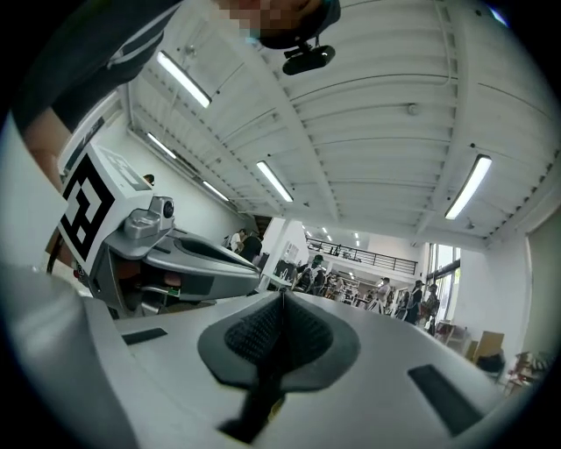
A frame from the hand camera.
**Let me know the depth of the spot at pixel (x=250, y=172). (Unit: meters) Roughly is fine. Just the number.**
2.9

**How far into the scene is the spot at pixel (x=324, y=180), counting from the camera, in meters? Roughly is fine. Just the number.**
2.5

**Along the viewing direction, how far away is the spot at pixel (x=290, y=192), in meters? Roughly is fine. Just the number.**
3.2

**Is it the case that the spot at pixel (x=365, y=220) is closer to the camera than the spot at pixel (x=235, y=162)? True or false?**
False

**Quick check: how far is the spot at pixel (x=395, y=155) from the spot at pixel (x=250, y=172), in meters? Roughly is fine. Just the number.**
2.8

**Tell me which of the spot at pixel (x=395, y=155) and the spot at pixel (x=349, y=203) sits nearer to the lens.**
spot at pixel (x=395, y=155)

